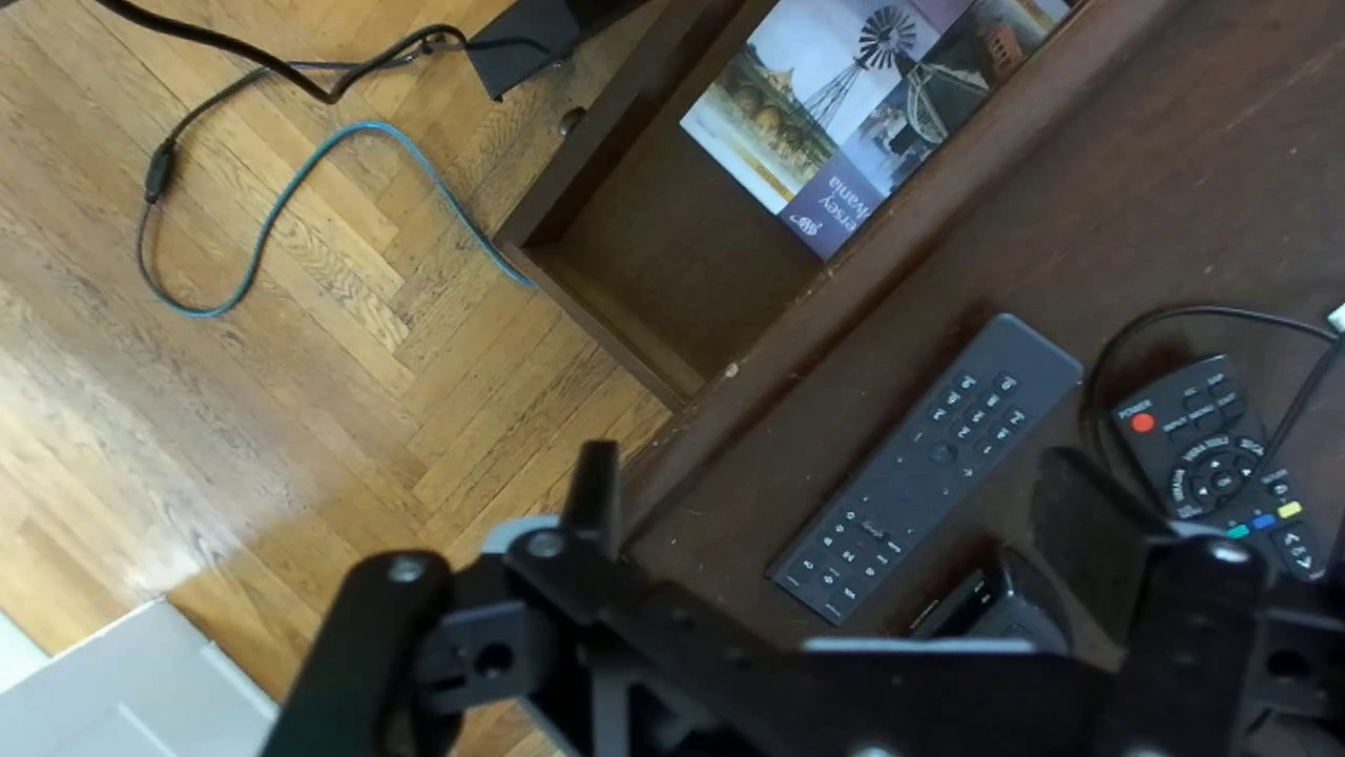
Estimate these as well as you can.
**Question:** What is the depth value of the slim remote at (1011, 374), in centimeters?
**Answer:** Maybe 33.7 centimeters.

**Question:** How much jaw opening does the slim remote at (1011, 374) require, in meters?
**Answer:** Looks like 0.045 meters.

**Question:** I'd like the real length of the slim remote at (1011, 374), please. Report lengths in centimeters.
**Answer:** It comes to about 16.8 centimeters.

